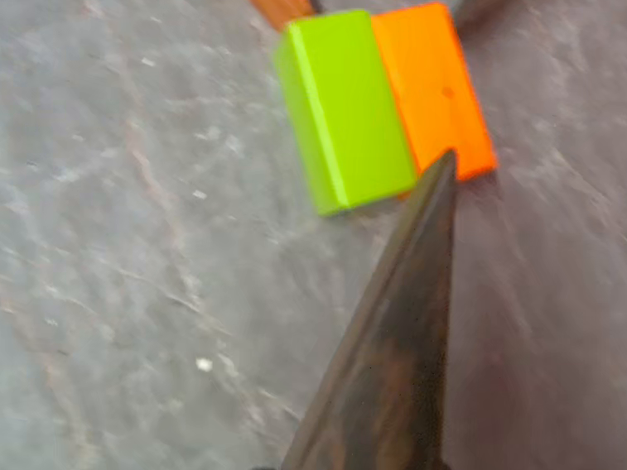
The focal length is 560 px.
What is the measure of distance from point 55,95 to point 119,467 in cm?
11.3

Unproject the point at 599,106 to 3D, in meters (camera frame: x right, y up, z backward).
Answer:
(0.132, 0.056, -0.249)

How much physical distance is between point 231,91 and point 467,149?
0.285 feet

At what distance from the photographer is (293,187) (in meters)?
0.206

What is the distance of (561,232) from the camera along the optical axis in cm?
23.8

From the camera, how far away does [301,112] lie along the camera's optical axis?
19.2 cm

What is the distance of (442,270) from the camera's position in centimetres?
8.0

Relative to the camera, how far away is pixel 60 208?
18.4 cm

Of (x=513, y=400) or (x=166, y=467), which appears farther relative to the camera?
(x=513, y=400)

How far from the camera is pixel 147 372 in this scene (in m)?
0.188

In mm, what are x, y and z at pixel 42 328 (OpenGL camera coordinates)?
(-84, -26, -180)

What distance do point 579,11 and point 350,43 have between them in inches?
5.34

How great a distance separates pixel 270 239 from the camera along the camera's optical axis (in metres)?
0.202

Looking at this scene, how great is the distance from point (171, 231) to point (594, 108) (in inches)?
7.60

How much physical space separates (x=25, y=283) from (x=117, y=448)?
56mm

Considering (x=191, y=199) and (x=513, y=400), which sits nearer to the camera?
(x=191, y=199)

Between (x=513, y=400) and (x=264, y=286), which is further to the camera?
(x=513, y=400)

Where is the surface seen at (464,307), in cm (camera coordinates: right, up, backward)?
(6.0, -2.6, -22.2)

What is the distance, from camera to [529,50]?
24.1cm

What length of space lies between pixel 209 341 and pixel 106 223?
0.164 ft

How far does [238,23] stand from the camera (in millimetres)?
204
